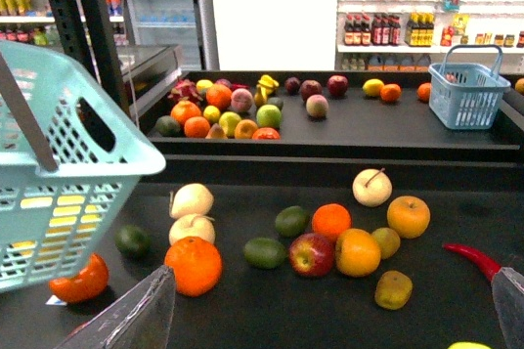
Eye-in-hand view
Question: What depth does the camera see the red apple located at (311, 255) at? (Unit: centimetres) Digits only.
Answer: 67.8

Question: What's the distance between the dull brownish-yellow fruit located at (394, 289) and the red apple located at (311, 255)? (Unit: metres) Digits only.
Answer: 0.150

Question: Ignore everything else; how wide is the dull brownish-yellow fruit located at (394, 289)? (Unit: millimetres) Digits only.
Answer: 56

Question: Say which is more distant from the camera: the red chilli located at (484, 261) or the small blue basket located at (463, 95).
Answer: small blue basket

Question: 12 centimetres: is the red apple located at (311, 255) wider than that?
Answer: No.

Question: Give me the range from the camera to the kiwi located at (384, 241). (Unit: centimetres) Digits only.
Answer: 74.5

